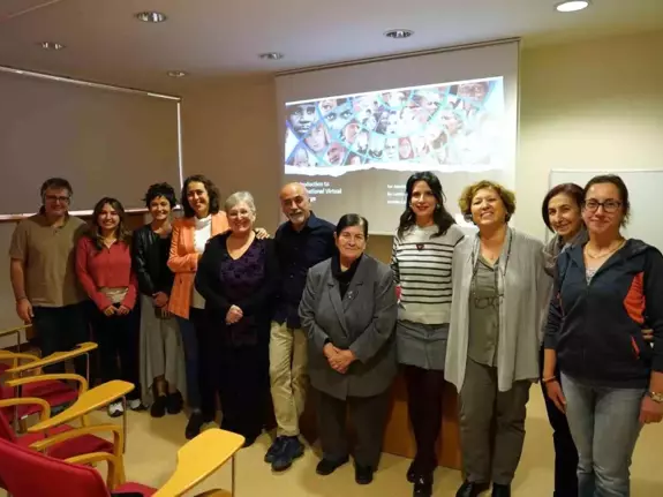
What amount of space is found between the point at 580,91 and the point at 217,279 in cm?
299

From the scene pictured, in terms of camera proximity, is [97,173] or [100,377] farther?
[97,173]

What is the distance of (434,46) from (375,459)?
9.73 ft

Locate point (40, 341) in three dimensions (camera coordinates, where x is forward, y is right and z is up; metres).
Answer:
(3.41, -1.87, -0.60)

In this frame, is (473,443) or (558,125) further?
(558,125)

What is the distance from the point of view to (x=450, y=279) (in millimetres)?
2466

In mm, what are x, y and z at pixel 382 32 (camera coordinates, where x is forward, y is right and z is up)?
(3631, 342, 1459)

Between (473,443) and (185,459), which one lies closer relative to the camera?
(185,459)

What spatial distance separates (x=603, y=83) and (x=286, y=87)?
261 centimetres

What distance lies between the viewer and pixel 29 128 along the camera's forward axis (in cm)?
462

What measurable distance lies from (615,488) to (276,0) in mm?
2768

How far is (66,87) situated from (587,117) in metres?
4.45

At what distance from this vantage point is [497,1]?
3.01m

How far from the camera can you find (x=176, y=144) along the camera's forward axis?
6.02m

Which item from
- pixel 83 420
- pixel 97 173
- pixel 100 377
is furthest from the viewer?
pixel 97 173

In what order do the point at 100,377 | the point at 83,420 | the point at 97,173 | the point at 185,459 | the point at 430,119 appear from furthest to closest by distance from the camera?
the point at 97,173 > the point at 430,119 > the point at 100,377 > the point at 83,420 > the point at 185,459

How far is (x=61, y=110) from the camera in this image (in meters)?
4.87

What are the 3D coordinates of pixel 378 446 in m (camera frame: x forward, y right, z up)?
(2.72, 0.24, -1.00)

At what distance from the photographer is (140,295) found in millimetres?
3470

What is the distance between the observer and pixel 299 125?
4951 mm

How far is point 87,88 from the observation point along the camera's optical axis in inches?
199

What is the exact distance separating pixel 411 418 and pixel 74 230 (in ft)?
7.91

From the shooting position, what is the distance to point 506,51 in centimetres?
384
